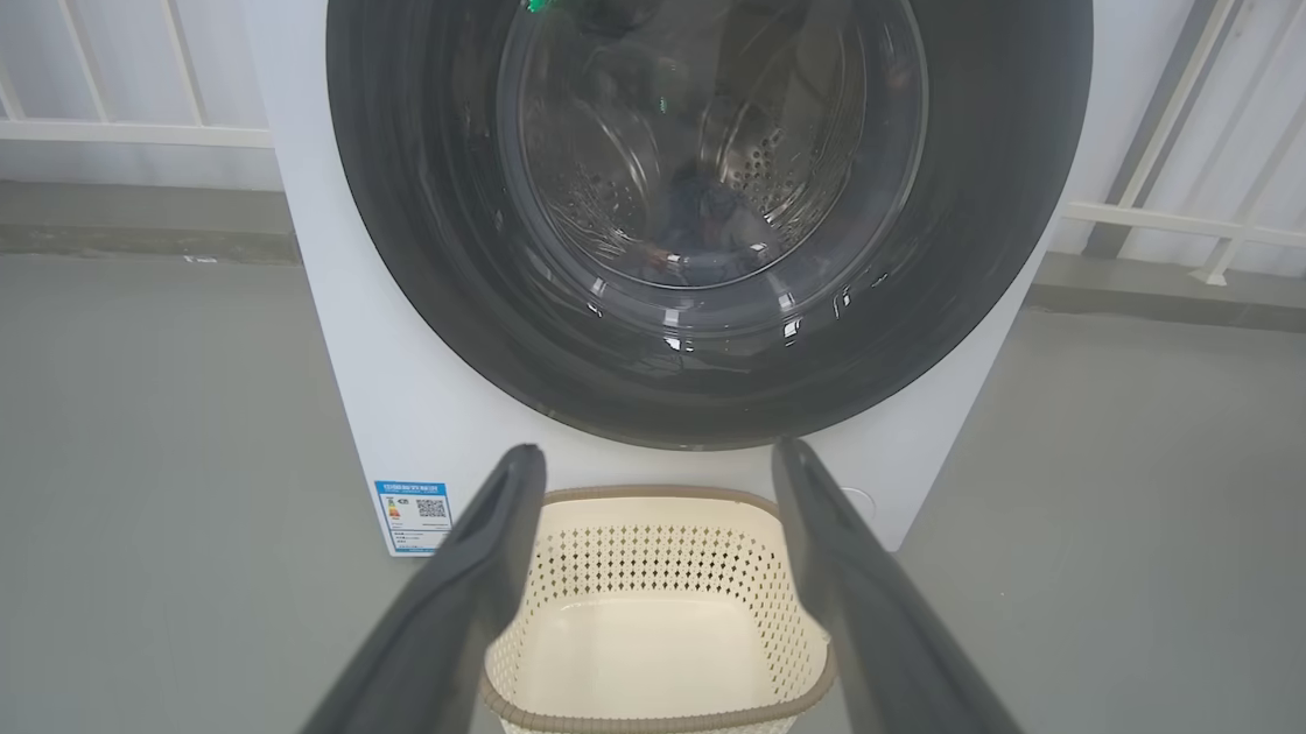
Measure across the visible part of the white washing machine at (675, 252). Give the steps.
Physical span ≈ 53.4 cm
Edges: (302, 252), (1040, 252)
Span in pixels = 1040 − 302 = 738 px
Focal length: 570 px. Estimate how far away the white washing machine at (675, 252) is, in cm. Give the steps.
Distance from the camera = focal length × physical span ÷ span in pixels = 570 × 53.4 ÷ 738 = 41.2 cm
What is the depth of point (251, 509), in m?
0.636
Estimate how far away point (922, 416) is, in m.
0.560
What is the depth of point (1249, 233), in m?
1.397
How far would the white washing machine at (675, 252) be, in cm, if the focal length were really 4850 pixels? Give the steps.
Distance from the camera = focal length × physical span ÷ span in pixels = 4850 × 53.4 ÷ 738 = 350.9 cm
